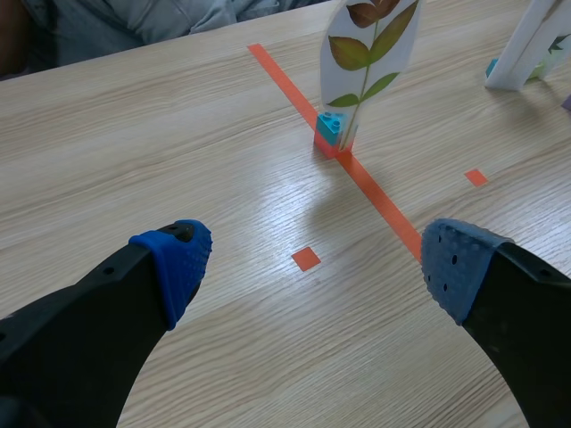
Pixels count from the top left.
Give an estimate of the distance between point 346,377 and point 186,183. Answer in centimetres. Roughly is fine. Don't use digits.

Twenty-four centimetres

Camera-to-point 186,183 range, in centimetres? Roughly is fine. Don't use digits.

Thirty-six centimetres

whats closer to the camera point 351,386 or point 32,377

Point 32,377

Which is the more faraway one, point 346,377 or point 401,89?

Point 401,89

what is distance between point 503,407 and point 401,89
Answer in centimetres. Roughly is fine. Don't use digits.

Thirty-six centimetres

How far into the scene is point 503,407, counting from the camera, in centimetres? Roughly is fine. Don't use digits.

Twenty-six centimetres

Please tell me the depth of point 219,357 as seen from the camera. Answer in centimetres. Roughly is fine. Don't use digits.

Twenty-seven centimetres

